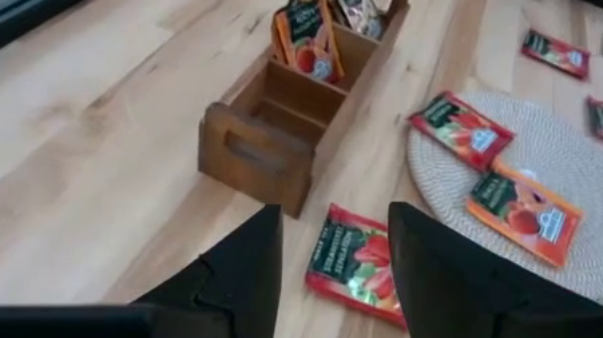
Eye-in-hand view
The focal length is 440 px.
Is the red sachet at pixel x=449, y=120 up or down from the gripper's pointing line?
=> down
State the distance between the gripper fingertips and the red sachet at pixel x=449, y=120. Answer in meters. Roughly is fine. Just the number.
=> 0.28
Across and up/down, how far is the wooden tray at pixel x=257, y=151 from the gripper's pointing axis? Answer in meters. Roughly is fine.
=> 0.04 to the left; 0.03 down
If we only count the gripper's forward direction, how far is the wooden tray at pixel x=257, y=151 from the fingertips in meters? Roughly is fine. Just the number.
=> 0.15
